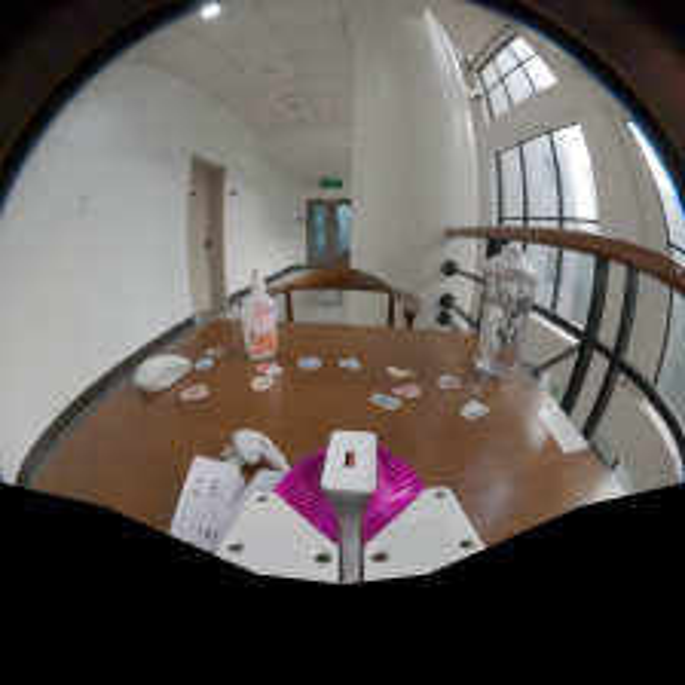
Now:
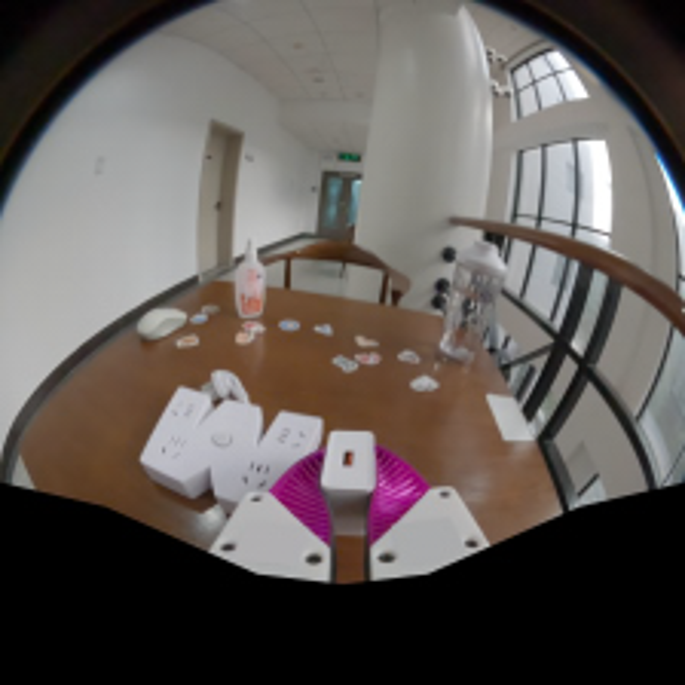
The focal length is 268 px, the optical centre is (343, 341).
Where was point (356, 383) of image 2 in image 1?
[403, 422]
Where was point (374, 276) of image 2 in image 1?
[379, 300]
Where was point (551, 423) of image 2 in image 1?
[588, 424]
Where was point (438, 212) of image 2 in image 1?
[434, 226]
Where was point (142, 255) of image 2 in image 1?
[135, 298]
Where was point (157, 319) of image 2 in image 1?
[156, 368]
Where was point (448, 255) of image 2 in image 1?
[448, 268]
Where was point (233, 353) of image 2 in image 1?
[252, 402]
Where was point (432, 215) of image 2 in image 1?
[428, 230]
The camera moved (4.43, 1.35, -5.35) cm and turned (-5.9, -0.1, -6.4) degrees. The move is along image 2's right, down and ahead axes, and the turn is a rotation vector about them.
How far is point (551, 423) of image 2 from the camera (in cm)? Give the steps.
In image 1: (588, 424)
Lens distortion: too large to triangulate
Depth by eye ≈ 38.9 cm
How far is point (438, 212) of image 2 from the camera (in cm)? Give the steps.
In image 1: (434, 226)
Lens distortion: too large to triangulate
Depth by eye ≈ 125.8 cm
